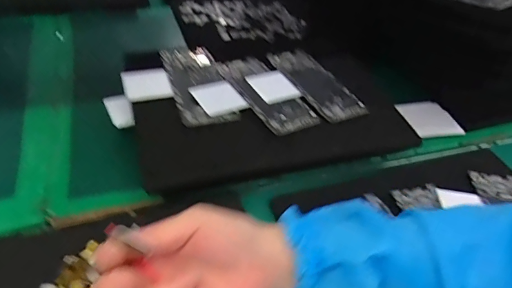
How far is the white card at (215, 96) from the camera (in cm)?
51.5
